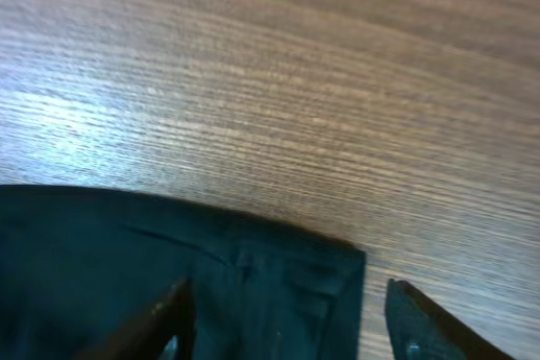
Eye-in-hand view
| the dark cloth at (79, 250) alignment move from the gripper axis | Left: 9.5 cm / down: 2.1 cm. |
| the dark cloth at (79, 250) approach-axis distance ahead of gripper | 4.5 cm. |
